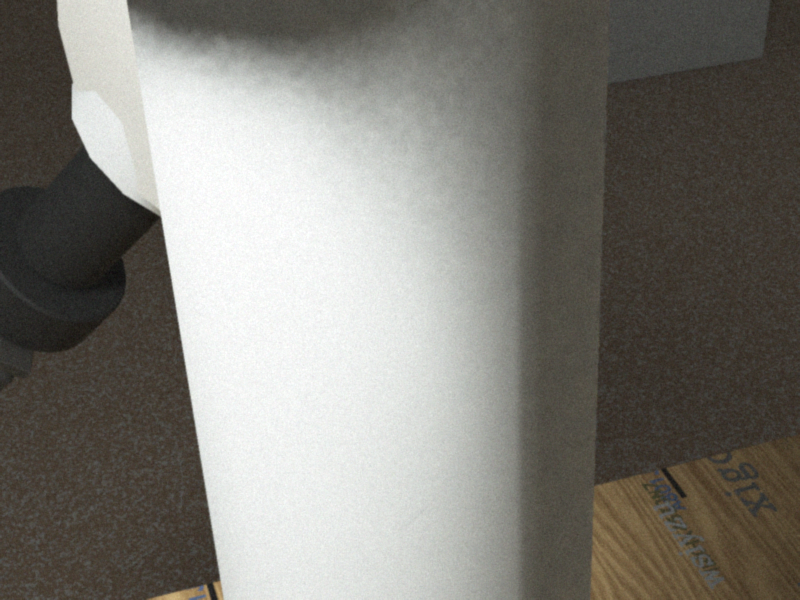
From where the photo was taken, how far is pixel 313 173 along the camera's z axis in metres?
0.208

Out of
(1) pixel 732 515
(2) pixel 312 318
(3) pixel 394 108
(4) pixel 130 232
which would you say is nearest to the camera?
(3) pixel 394 108

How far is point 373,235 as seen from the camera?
213 millimetres

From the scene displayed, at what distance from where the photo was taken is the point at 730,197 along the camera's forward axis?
2.547 m

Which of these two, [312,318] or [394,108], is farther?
[312,318]

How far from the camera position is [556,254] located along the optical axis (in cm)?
23.0

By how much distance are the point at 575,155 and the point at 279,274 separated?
0.052 meters

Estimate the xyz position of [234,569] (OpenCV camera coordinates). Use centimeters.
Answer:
(-3.3, 5.4, 27.4)

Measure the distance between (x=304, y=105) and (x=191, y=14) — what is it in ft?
0.071

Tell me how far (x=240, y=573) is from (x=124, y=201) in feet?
0.957

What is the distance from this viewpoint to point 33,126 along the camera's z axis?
111.61 inches

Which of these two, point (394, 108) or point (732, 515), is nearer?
point (394, 108)

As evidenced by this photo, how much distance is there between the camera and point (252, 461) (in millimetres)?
247

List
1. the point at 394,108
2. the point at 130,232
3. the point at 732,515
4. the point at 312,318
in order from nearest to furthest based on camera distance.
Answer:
1. the point at 394,108
2. the point at 312,318
3. the point at 130,232
4. the point at 732,515

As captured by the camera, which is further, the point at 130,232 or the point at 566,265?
the point at 130,232

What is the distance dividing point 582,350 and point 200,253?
0.233 ft

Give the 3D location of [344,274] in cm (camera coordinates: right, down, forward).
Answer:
(-0.9, -0.4, 21.7)

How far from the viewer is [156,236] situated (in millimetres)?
2469

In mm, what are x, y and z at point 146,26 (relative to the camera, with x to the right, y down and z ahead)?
(-40, -43, 215)

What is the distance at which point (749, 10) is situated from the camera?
2.961 m

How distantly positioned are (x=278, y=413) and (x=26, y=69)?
2992 mm

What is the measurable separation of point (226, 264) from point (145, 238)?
2282 mm

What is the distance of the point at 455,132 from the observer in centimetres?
20.6
